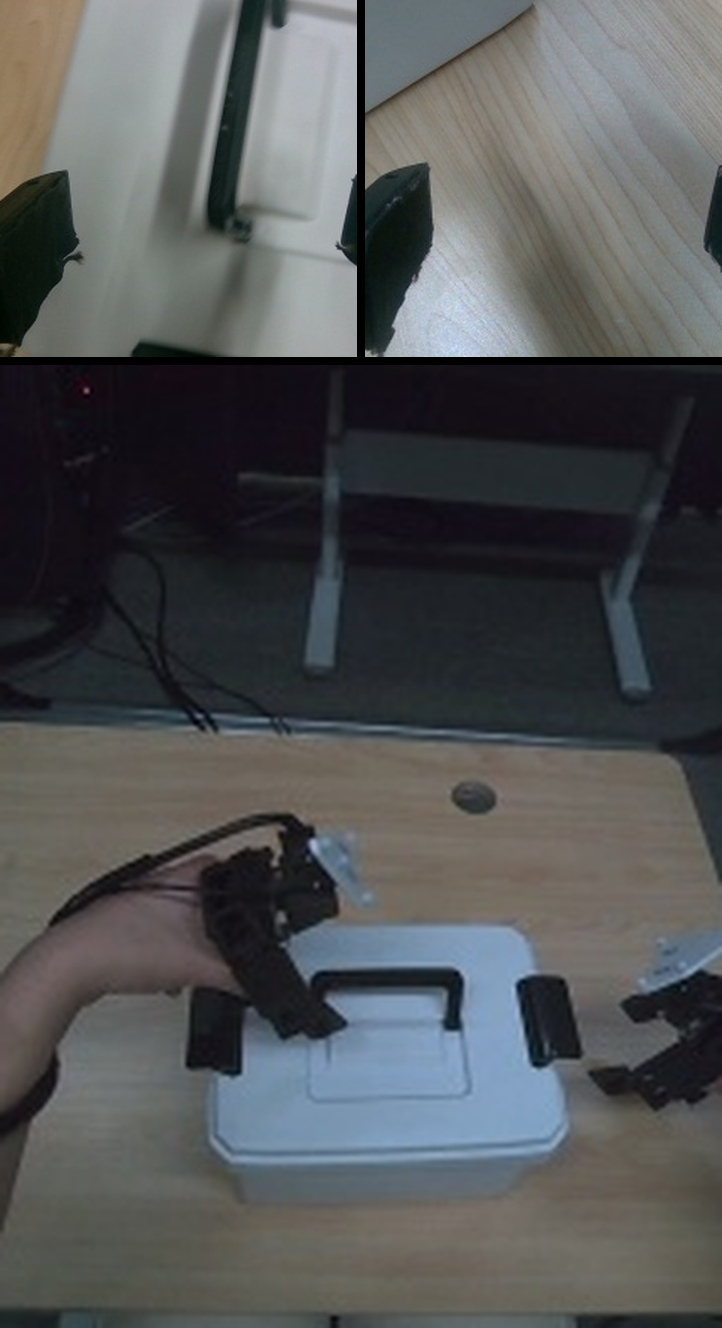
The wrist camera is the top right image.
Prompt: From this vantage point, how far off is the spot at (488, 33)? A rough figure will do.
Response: 6 inches

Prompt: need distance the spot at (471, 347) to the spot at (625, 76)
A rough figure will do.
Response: 5 inches

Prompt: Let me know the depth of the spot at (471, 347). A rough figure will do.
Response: 6 inches

